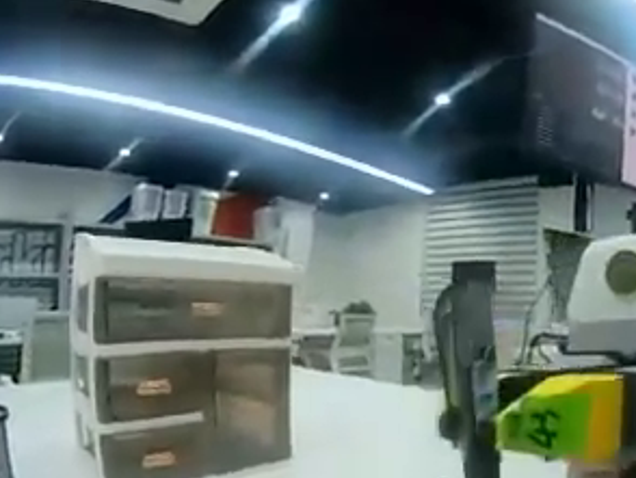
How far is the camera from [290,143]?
183.72 inches

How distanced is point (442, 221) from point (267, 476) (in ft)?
17.839

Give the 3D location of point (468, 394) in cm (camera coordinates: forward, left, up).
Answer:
(10.4, -3.7, -3.9)

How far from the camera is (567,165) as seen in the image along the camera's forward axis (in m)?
0.853

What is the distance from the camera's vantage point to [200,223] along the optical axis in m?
5.495

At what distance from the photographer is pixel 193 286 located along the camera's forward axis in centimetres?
43.2

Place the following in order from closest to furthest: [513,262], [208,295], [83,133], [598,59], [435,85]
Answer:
[208,295]
[598,59]
[435,85]
[83,133]
[513,262]

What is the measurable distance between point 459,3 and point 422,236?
358.0cm

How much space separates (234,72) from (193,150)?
5.835 ft

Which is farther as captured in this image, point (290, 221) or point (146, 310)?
point (290, 221)

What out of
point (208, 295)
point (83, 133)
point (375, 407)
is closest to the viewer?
point (208, 295)

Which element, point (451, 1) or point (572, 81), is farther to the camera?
point (451, 1)

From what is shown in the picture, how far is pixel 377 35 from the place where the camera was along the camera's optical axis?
3012 millimetres

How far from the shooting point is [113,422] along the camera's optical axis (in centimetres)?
36.2

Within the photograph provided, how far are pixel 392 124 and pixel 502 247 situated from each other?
6.702ft

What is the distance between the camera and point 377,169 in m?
5.293

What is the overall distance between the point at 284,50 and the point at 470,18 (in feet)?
4.420

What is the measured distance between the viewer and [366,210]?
6328 mm

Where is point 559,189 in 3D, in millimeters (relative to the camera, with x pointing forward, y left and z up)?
(4824, -2758, 683)

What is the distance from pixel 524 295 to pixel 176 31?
4450mm

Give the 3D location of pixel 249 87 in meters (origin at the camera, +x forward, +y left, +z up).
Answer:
(3.805, 0.645, 1.311)

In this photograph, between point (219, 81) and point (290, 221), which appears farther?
point (290, 221)

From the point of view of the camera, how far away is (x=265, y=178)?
234.45 inches
